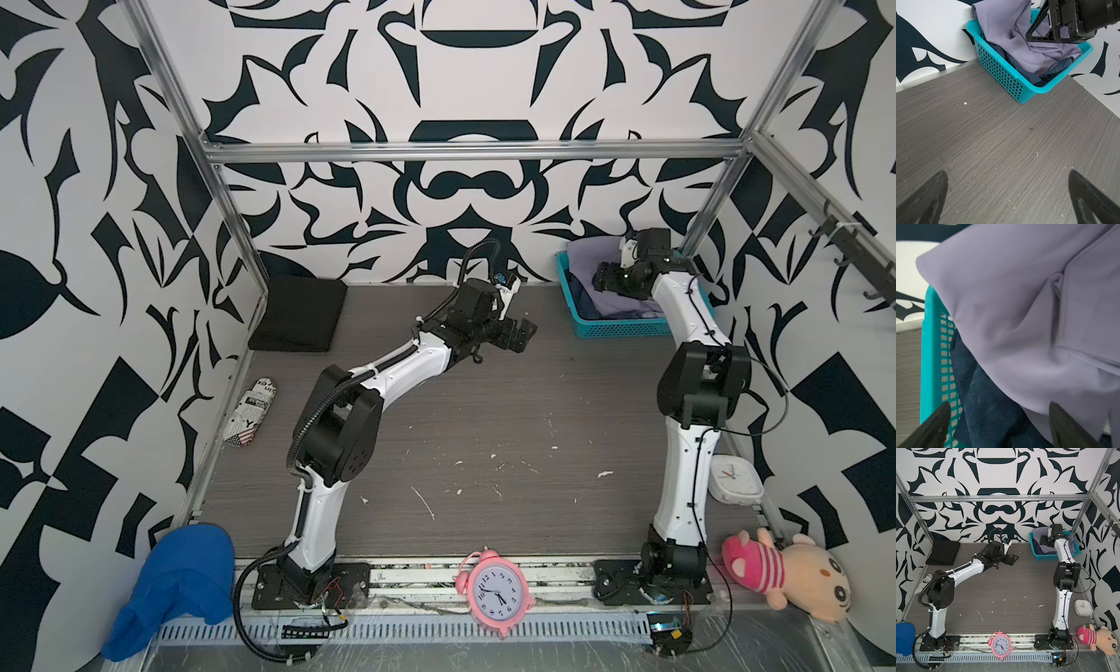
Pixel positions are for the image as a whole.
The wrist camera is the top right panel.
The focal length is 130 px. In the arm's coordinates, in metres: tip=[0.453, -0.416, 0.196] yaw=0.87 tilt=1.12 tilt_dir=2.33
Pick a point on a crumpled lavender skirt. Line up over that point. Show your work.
Crumpled lavender skirt: pixel (1008, 29)
Going straight down, the gripper lands at: (984, 196)
Gap right in the picture ≈ 0.030 m
Gap up in the picture ≈ 0.407 m
Picture right, in the arm's axes = (cos(yaw), sin(yaw)) = (cos(0.87), sin(0.87)) = (0.645, 0.764)
Picture up, in the arm's axes = (-sin(yaw), cos(yaw)) = (-0.764, 0.645)
Move = gap right × picture right + gap up × picture up = 0.030 × (0.645, 0.764) + 0.407 × (-0.764, 0.645) = (-0.292, 0.285) m
Target = tip + move = (0.453, -0.416) + (-0.292, 0.285) = (0.161, -0.131) m
Distance to move = √((-0.292)² + 0.285²) = 0.408 m
Lined up already (within 0.02 m)? 0.408 ≥ 0.02, so no
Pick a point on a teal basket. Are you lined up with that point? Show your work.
Teal basket: pixel (997, 69)
Going straight down, the gripper lands at: (984, 196)
Gap right in the picture ≈ 0.004 m
Gap up in the picture ≈ 0.259 m
Picture right, in the arm's axes = (cos(yaw), sin(yaw)) = (cos(0.87), sin(0.87)) = (0.645, 0.764)
Picture up, in the arm's axes = (-sin(yaw), cos(yaw)) = (-0.764, 0.645)
Move = gap right × picture right + gap up × picture up = 0.004 × (0.645, 0.764) + 0.259 × (-0.764, 0.645) = (-0.195, 0.170) m
Target = tip + move = (0.453, -0.416) + (-0.195, 0.170) = (0.258, -0.246) m
Distance to move = √((-0.195)² + 0.170²) = 0.259 m
Lined up (within 0.02 m)? 0.259 ≥ 0.02, so no
